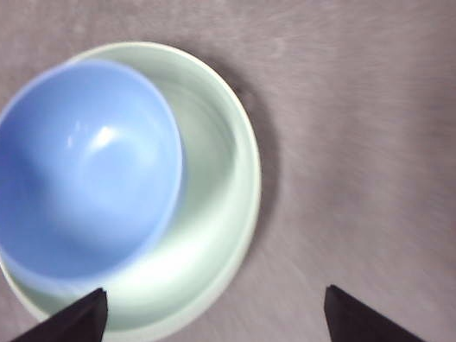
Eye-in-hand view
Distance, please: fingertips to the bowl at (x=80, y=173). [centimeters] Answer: 21.3 cm
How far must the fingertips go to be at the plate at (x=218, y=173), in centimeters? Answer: 15.6 cm
